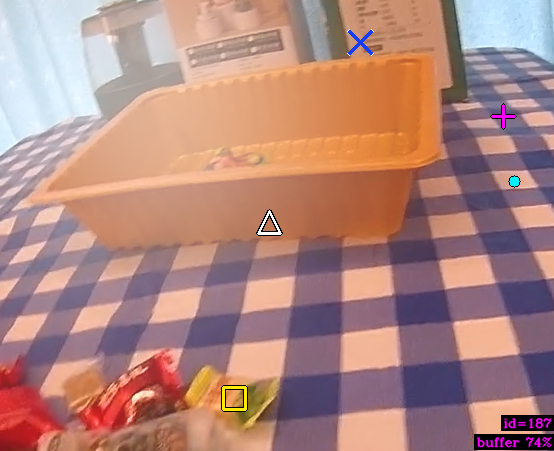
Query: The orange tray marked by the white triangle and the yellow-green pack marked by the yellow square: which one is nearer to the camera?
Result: the yellow-green pack
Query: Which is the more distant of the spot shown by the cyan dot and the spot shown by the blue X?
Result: the spot shown by the blue X
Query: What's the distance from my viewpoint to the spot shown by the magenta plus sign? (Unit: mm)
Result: 481 mm
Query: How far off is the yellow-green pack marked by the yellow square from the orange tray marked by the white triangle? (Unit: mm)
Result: 146 mm
